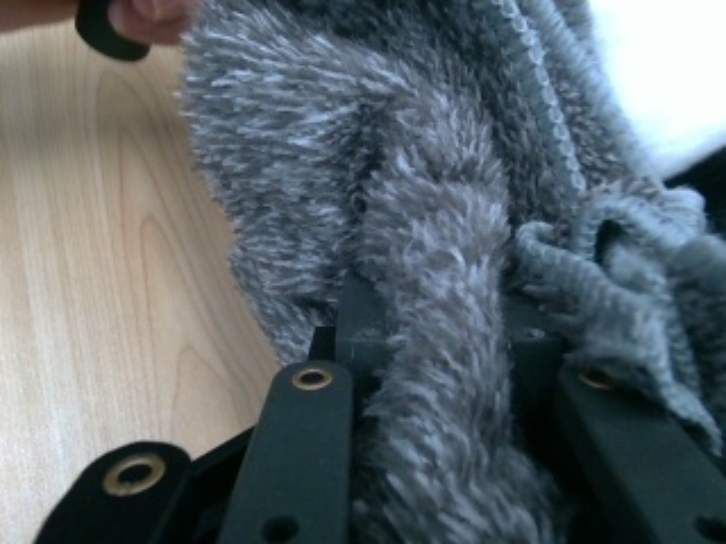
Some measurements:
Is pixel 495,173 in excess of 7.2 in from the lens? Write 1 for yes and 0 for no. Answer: 0
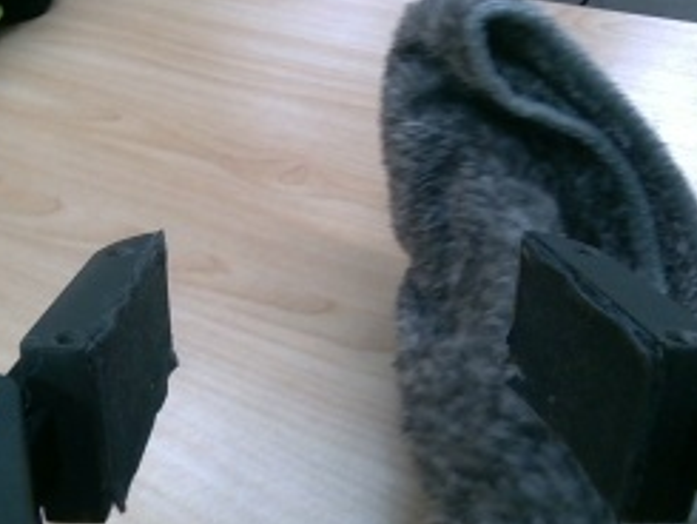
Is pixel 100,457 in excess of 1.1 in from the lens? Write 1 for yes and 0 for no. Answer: 1
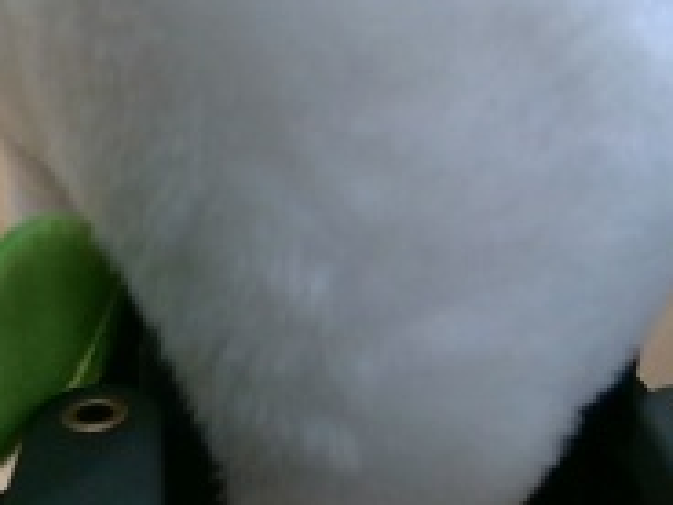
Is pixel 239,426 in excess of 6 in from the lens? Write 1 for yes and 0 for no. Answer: 0
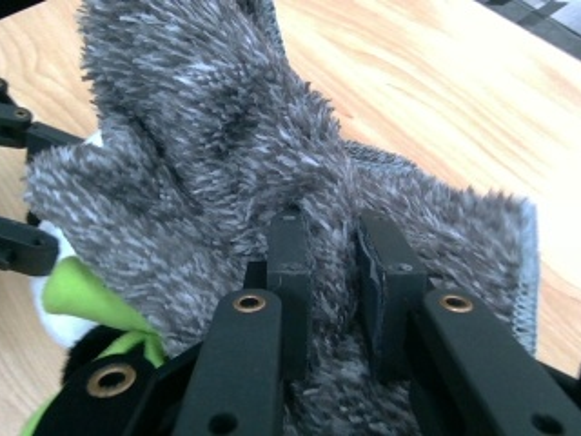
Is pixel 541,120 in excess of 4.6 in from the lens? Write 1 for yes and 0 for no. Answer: 1
